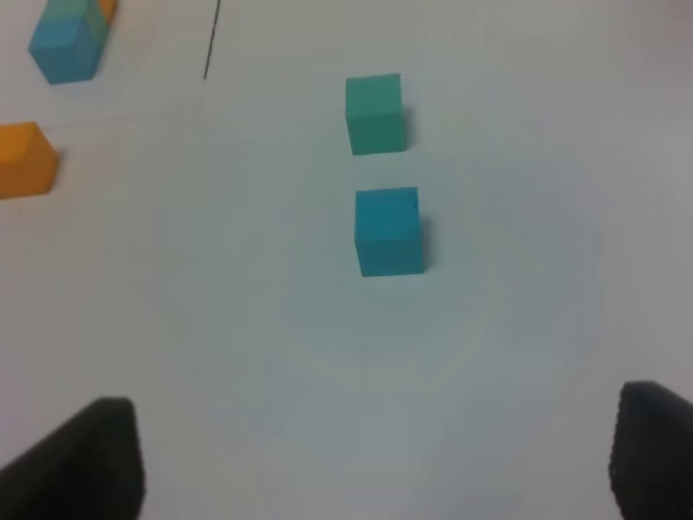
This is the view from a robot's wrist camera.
Relative to the orange block located at (27,154), tell me if the blue block located at (388,237) is right or left in the image.
1) left 2) right
Answer: 2
Is the 0.015 meters finger gap too small to fit the green block located at (374,96)?
1) No 2) Yes
Answer: 2
For a robot that picked up the orange block located at (27,154), which way would it carry it to reach the green block located at (374,96), left or right in the frame?
1) left 2) right
Answer: 2
To land on the green block located at (374,96), should the blue block located at (388,237) move up or down on screen?
1) down 2) up
Answer: 2
Compared with 0.022 meters, is the blue block located at (388,237) wider?
1) Yes 2) No
Answer: 1
